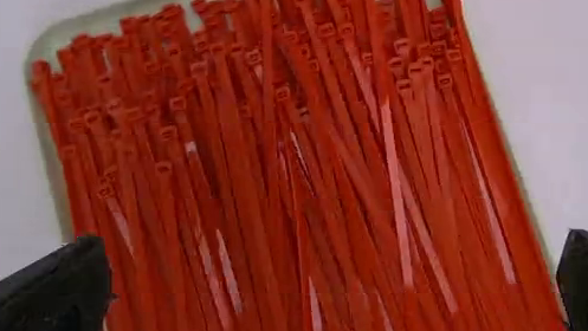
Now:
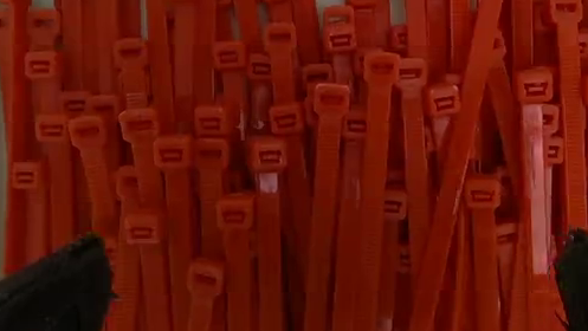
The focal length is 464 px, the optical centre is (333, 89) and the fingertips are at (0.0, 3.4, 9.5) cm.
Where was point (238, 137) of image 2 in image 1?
[164, 102]
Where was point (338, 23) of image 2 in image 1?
[199, 37]
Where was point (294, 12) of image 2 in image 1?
[177, 39]
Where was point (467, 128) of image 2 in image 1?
[269, 66]
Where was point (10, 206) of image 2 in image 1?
[64, 168]
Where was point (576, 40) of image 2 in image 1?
[311, 12]
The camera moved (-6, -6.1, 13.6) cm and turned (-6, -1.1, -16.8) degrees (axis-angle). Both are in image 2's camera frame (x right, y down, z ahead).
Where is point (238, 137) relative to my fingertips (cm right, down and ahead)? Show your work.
In image 1: (164, 102)
Lens distortion: small
Without the rotation = (164, 102) rotated by (6, 1.1, 16.8) degrees = (183, 6)
Disparity in y = 6 − 137 = -131 px
Pixels from centre = 6 − 89 = -83 px
Depth = (focal length × move down − pixels from centre × move ahead) / disparity = (464 × (-6.1) − (-83) × 13.6) / (-131) = (-2830.4 − (-1128.8)) / (-131) = -1701.6 / (-131) = 13.0 cm
Right of the camera = (x − centre x) × depth / focal length = (238 − 333) × 13.0 / 464 = -2.7 cm
Down from the camera = (y − centre y) × depth / focal length = (137 − 89) × 13.0 / 464 = 1.3 cm
From the fingertips = (right, down, depth) − fingertips = (-2.7, 1.3, 13.0) − (0.0, 3.4, 9.5) = (-2.7, -2.1, 3.5) cm
Between the fingers? no
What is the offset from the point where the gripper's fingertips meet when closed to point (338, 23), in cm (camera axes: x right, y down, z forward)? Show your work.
In image 1: (199, 37)
Lens distortion: small
Without the rotation = (199, 37) rotated by (6, 1.1, 16.8) degrees = (234, -48)
Disparity in x = 234 − 338 = -104 px
Pixels from centre = 234 − 333 = -99 px
Depth = (focal length × move right − pixels from centre × move ahead) / disparity = (464 × (-6) − (-99) × 13.6) / (-104) = (-2784 − (-1346.4)) / (-104) = -1437.6 / (-104) = 13.8 cm
Right of the camera = (x − centre x) × depth / focal length = (338 − 333) × 13.8 / 464 = 0.1 cm
Down from the camera = (y − centre y) × depth / focal length = (23 − 89) × 13.8 / 464 = -2.0 cm
From the fingertips = (right, down, depth) − fingertips = (0.1, -2.0, 13.8) − (0.0, 3.4, 9.5) = (0.1, -5.4, 4.3) cm
Between the fingers? no
